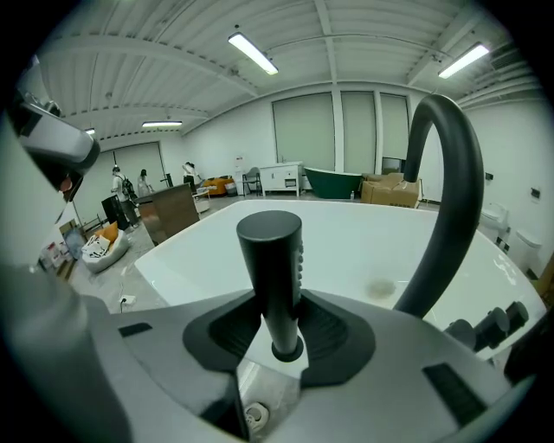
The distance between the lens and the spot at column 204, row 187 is 14 ft.
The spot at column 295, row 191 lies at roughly 11 ft from the camera.
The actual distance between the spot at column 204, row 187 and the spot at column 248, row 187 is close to 6 ft.
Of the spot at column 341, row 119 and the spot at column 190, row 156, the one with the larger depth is the spot at column 190, row 156.
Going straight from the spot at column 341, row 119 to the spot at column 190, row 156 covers 18 ft.
